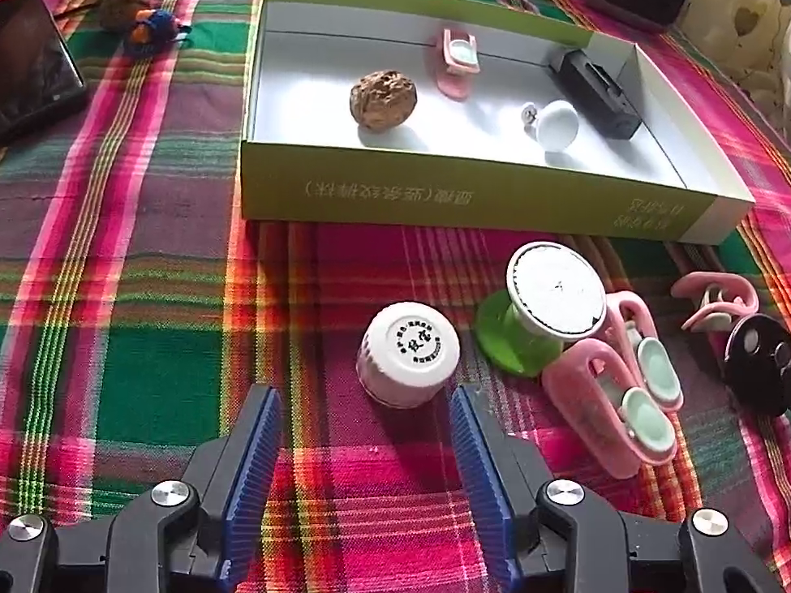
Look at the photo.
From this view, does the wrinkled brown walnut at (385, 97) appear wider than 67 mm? no
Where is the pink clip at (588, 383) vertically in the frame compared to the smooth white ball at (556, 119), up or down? down
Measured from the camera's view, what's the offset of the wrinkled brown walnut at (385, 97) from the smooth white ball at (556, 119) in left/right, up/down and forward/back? 82 mm to the left, 0 mm up, 18 mm back
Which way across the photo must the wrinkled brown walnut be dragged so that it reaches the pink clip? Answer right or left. right
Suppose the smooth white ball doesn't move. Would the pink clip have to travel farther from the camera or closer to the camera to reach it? farther
